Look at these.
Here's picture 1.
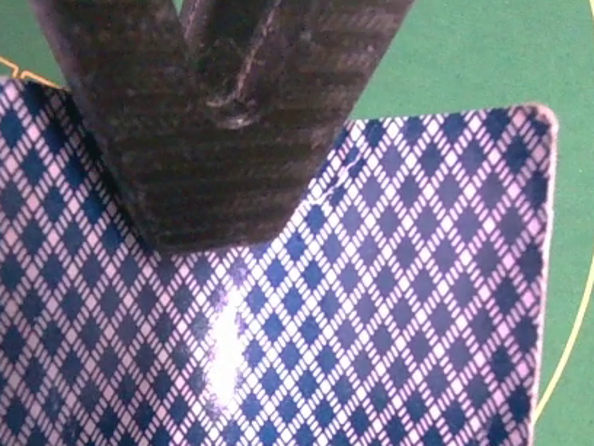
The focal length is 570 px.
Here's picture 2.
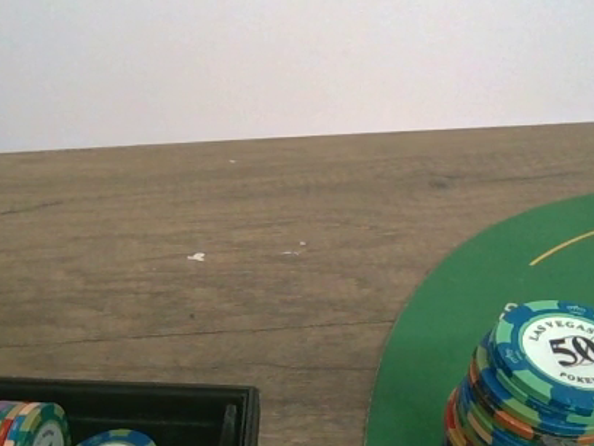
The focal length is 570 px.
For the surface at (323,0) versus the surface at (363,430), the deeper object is the surface at (323,0).
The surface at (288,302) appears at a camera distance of 0.30 meters.
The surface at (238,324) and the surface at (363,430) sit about 0.09 meters from each other.
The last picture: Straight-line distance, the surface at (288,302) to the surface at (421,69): 0.25 meters.
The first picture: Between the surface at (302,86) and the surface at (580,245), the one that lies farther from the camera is the surface at (580,245).
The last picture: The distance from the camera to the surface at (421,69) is 0.47 meters.
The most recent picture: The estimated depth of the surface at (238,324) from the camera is 0.29 meters.
